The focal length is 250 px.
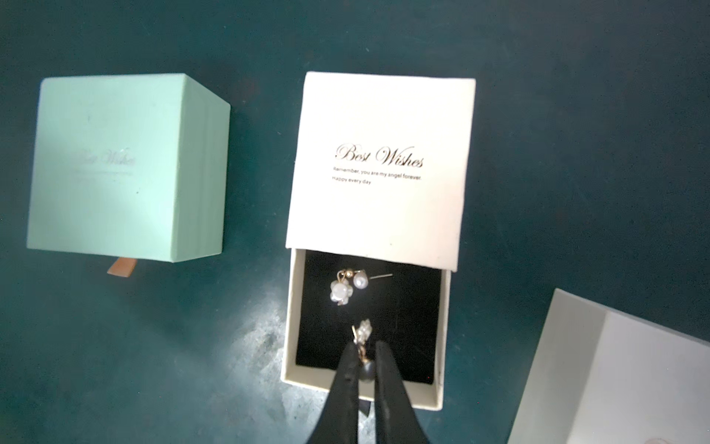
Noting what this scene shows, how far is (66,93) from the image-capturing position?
0.481ft

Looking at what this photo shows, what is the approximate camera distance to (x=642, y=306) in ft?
0.437

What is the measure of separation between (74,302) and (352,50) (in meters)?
0.261

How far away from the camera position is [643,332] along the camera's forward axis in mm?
104

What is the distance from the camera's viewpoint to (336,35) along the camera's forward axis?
165mm

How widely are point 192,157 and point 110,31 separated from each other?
0.149 metres

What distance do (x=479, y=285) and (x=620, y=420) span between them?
0.233ft

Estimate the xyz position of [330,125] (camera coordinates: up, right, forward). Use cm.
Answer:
(4.3, -1.3, 12.3)

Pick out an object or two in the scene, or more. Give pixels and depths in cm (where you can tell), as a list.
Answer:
- earring (362, 332)
- white box (615, 364): 10.5 cm
- cream box (379, 161): 12.0 cm

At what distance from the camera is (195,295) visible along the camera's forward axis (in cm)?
17.0

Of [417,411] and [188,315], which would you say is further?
[188,315]

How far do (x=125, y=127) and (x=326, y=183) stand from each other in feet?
0.398

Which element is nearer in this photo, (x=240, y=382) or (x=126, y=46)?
(x=240, y=382)

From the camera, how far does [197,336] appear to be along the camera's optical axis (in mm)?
168

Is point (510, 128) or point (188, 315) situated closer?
point (510, 128)

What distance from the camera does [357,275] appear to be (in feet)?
0.432

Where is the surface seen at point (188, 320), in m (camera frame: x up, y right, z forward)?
(-0.064, -0.115, 0.169)

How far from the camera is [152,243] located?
13.3 cm
